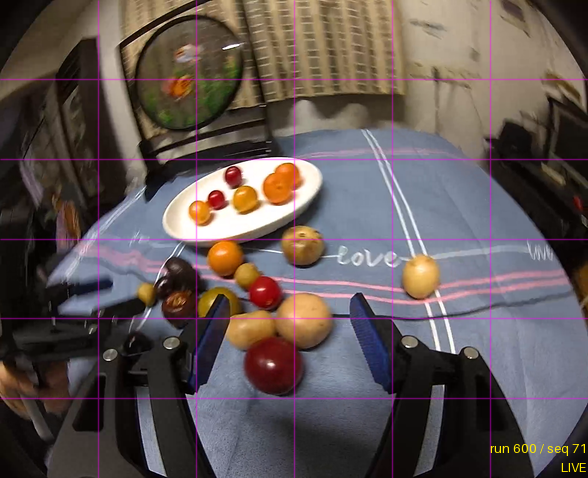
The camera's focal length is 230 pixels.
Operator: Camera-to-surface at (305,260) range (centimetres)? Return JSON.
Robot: {"value_cm": 22.8}
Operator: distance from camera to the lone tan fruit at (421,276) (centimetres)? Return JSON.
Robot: {"value_cm": 16.5}
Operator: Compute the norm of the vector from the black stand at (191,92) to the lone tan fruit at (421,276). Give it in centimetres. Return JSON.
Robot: {"value_cm": 54.5}
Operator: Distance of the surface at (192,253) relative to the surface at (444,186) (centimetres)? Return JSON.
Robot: {"value_cm": 38.2}
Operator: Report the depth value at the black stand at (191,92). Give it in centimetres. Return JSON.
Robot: {"value_cm": 39.4}
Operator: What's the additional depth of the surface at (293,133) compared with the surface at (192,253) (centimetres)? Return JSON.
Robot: {"value_cm": 77.6}
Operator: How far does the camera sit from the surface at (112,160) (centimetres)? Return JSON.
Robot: {"value_cm": 112.3}
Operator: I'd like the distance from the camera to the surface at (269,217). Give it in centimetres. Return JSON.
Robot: {"value_cm": 30.8}
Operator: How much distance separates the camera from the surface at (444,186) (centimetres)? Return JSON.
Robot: {"value_cm": 28.4}
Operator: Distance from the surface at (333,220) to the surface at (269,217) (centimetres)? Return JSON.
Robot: {"value_cm": 8.7}
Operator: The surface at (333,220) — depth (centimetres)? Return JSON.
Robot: {"value_cm": 28.2}
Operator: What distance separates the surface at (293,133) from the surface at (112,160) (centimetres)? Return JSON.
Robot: {"value_cm": 124.8}
